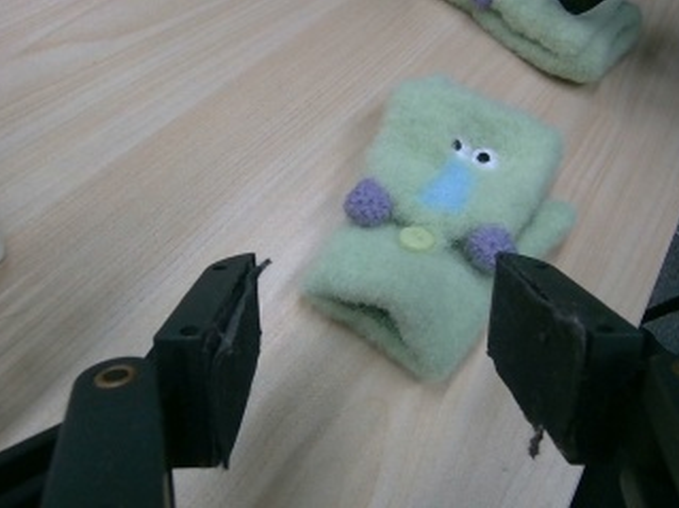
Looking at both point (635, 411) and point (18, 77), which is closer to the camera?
point (635, 411)

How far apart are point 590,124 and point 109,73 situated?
0.719 ft

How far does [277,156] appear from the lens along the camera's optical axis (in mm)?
182

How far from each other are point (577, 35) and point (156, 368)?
23.8 centimetres

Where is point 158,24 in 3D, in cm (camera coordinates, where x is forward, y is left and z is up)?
(20.8, 8.2, 10.4)

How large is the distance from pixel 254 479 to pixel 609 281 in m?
0.15

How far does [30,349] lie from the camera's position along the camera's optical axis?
13.4 cm

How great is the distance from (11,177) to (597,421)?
18.5 cm

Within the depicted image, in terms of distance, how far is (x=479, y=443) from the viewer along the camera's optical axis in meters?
0.14

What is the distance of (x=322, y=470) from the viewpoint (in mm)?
130

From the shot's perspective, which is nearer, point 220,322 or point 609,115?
point 220,322

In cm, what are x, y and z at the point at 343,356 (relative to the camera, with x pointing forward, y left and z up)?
(14.7, -0.1, -3.3)

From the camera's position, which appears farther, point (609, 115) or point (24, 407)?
point (609, 115)

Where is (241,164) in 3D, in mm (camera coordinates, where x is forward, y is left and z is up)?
(178, 38, 34)

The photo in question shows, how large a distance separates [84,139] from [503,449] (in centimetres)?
18.1

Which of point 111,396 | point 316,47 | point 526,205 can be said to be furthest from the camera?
point 316,47

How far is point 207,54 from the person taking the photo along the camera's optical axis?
204 mm

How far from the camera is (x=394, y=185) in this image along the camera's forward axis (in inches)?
6.40

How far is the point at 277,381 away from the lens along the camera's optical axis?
14.0 cm

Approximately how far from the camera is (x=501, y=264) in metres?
0.09

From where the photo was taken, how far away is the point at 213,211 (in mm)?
166

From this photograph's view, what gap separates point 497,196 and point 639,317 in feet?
0.24

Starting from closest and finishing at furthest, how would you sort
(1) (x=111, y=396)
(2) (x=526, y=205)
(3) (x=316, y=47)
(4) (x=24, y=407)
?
(1) (x=111, y=396)
(4) (x=24, y=407)
(2) (x=526, y=205)
(3) (x=316, y=47)
